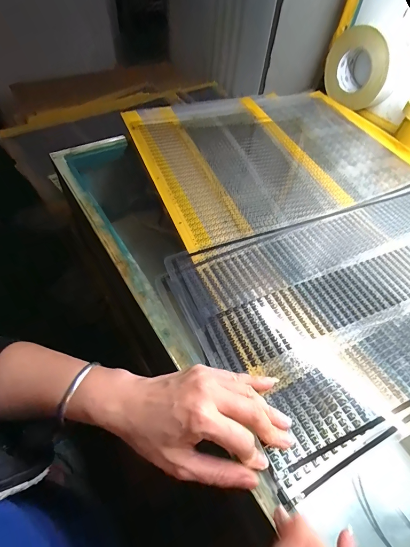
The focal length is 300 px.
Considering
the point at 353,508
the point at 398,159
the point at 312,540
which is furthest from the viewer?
the point at 398,159

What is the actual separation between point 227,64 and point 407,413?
48.69 inches

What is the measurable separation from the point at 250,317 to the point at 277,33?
0.890m

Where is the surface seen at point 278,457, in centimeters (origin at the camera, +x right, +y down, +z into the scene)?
(6.2, 15.5, 25.4)

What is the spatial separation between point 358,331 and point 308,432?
118 millimetres

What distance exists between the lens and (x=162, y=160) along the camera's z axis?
48.9cm

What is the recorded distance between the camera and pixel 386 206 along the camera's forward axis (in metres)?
0.459

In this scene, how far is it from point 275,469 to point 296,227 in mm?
287

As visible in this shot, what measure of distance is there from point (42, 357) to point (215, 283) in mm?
190

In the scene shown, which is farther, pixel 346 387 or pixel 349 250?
pixel 349 250

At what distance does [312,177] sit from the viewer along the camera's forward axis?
492 mm

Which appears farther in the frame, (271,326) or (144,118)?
(144,118)

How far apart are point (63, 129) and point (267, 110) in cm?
61.9

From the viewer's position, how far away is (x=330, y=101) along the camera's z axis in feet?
2.195

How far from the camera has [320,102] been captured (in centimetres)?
66.5

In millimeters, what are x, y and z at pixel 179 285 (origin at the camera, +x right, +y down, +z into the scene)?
(-29, 14, 341)

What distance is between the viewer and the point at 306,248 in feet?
1.286

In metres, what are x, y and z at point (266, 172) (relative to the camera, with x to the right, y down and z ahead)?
(0.100, -0.164, 0.489)

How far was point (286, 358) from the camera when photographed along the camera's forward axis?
0.298 metres

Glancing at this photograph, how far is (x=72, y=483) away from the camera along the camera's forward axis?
386mm

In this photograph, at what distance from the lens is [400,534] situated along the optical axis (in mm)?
379

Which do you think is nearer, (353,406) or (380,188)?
(353,406)

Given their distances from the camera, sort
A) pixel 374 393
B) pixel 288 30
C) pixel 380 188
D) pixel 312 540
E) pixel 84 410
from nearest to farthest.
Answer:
pixel 312 540 → pixel 84 410 → pixel 374 393 → pixel 380 188 → pixel 288 30
